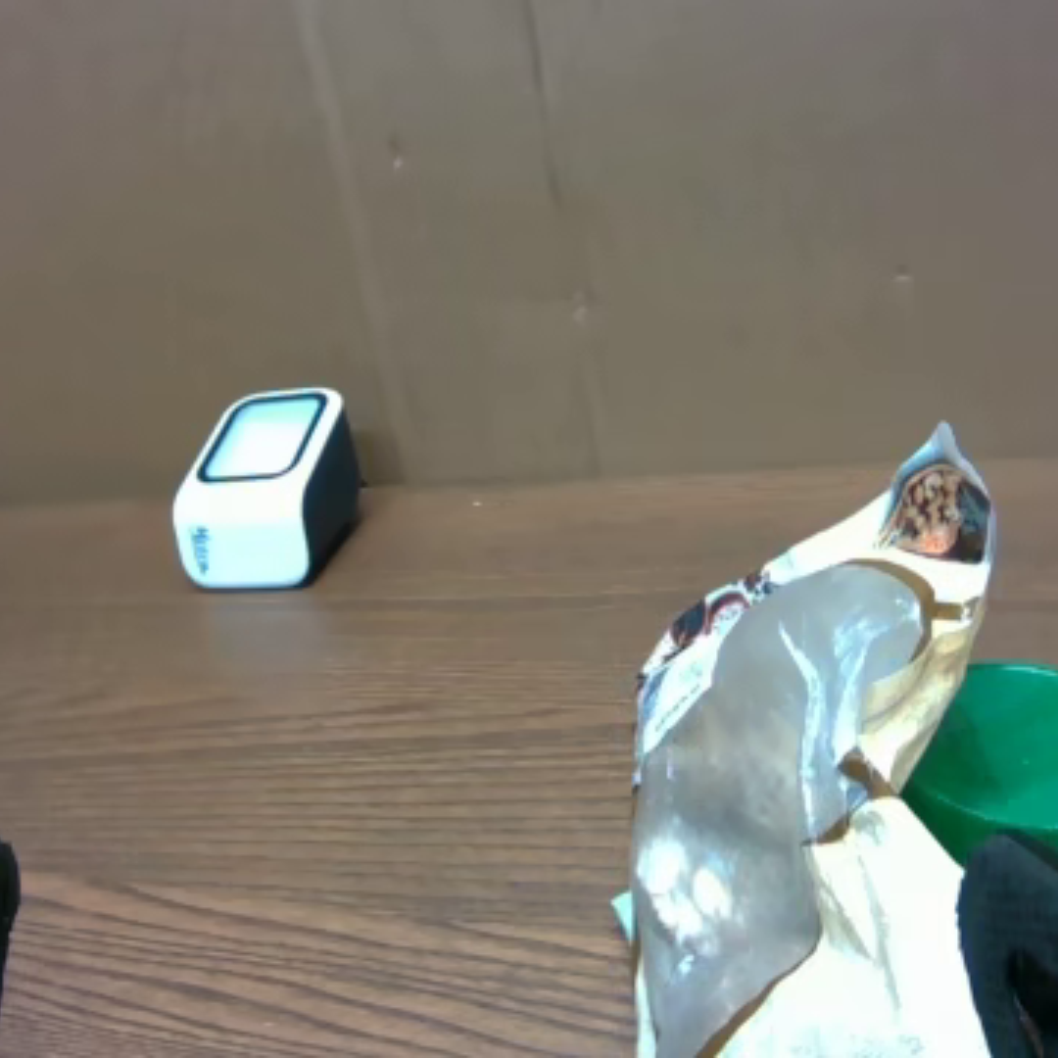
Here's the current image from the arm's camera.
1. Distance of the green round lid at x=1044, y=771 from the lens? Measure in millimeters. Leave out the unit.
231
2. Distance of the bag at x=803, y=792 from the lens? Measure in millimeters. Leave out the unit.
199
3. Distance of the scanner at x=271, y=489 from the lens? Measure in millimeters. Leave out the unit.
564
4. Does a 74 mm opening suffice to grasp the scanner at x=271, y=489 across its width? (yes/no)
No
